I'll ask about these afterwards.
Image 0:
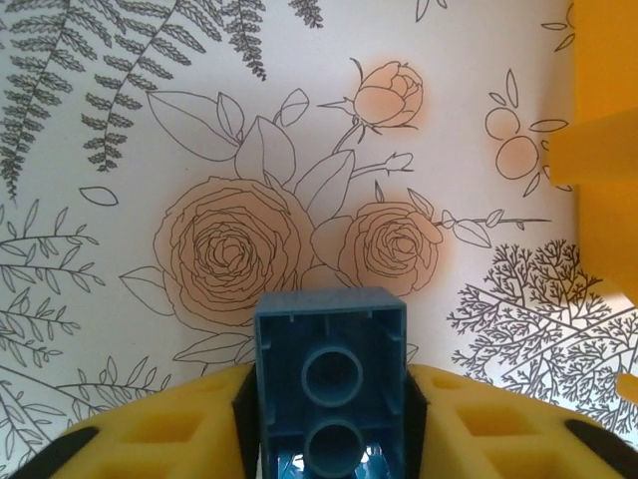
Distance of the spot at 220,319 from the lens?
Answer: around 10.1 cm
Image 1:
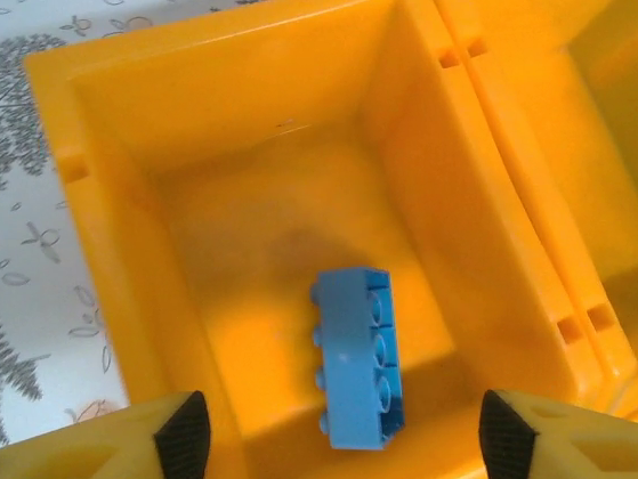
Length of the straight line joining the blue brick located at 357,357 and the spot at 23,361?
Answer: around 13.5 cm
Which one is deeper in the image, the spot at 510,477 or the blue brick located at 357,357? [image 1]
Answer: the blue brick located at 357,357
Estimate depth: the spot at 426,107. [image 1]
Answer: around 14.7 cm
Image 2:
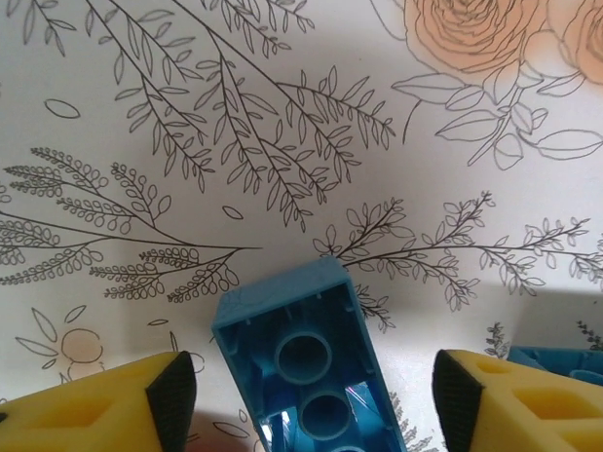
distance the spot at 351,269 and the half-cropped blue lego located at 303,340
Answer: around 2.5 cm
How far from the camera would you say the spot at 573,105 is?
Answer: around 10.4 cm
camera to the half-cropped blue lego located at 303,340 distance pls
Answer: around 9.2 cm
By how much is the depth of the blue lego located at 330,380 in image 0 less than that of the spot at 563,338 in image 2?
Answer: 2.8 cm
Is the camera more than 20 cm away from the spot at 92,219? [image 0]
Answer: no
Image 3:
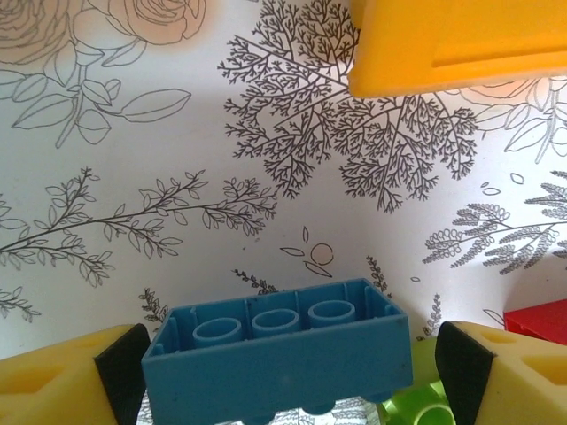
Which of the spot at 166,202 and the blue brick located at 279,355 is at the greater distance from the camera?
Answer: the spot at 166,202
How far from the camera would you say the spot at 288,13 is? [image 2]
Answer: around 9.3 cm
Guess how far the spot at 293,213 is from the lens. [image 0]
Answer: around 10.1 cm
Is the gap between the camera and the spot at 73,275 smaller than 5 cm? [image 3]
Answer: no
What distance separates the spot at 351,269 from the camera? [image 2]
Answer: around 10.6 cm
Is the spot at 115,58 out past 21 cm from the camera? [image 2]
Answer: no
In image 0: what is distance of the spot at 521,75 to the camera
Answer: around 10.4 cm
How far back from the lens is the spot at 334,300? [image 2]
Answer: around 9.1 cm
